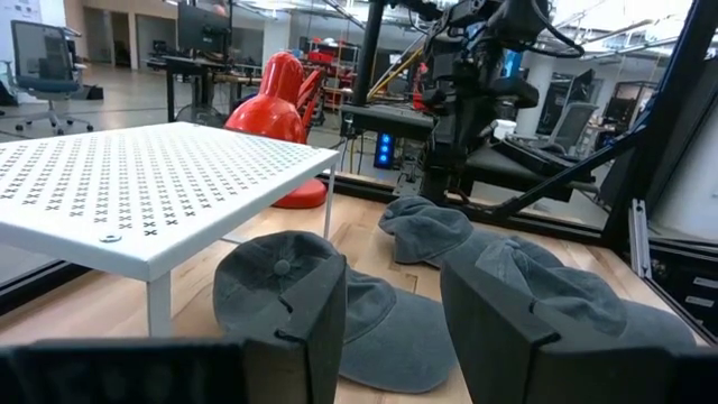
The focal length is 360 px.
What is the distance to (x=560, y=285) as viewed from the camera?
1.529 feet

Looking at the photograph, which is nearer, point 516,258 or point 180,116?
point 516,258

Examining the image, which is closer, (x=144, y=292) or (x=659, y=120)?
(x=144, y=292)

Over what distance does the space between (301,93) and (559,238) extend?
58.7cm

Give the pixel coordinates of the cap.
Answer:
[258,276]

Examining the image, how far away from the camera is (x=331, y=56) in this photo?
165.73 inches

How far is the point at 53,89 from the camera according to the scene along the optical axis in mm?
2870

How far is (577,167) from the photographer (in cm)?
72.0

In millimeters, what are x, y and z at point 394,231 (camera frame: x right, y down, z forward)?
(50, 40, 565)

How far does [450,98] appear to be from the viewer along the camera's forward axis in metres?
0.643

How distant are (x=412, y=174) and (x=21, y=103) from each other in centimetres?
410.9

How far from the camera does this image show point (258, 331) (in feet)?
0.205

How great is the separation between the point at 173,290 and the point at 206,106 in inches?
137.46

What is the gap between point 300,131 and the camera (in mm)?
584

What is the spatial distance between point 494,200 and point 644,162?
1.086ft

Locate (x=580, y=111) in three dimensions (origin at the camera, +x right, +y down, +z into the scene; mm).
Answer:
(1448, -624, 2389)

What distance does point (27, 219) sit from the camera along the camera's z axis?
201 mm

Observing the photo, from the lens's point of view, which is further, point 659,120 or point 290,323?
point 659,120
